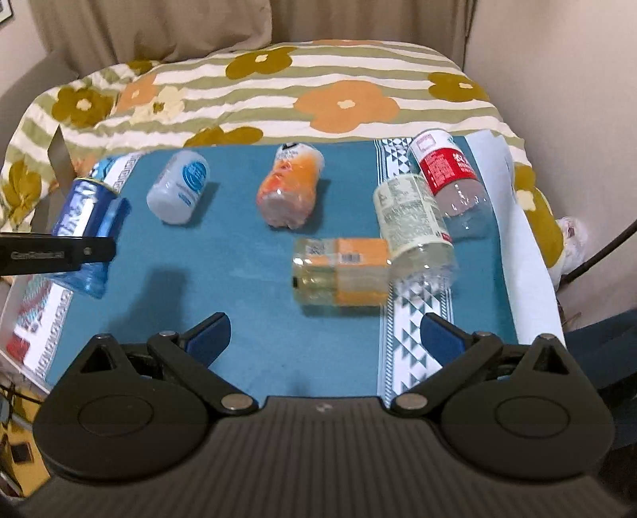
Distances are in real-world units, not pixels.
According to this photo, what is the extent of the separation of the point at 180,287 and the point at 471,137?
17.10 inches

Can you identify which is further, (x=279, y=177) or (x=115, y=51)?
(x=115, y=51)

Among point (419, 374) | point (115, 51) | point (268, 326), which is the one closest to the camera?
point (419, 374)

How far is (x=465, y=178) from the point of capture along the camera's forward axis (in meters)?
0.268

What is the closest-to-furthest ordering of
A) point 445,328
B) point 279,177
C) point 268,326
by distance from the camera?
point 445,328 < point 268,326 < point 279,177

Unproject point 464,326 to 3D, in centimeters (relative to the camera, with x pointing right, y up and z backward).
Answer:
(13.0, -7.4, -24.6)

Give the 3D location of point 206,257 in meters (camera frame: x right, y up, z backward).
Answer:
(-0.126, -0.011, -0.304)

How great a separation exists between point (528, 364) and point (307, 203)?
24.5 cm

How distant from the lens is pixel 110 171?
1.339 ft

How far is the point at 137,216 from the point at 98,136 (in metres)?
0.831

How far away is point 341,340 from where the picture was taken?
0.819ft

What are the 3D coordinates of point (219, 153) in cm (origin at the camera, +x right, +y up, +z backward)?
(-14.9, 13.5, -39.7)

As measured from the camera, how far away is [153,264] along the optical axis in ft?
0.994

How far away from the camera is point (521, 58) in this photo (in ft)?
2.185

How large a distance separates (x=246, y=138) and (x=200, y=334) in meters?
0.692

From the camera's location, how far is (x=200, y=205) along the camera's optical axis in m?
0.345

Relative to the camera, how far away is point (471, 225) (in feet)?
0.949

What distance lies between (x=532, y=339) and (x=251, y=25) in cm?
140.5

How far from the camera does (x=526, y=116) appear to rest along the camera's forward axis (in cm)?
73.2

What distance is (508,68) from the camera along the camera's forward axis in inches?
29.71

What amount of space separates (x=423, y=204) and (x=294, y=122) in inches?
22.46

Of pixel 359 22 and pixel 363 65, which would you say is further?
pixel 359 22

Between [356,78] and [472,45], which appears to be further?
[472,45]
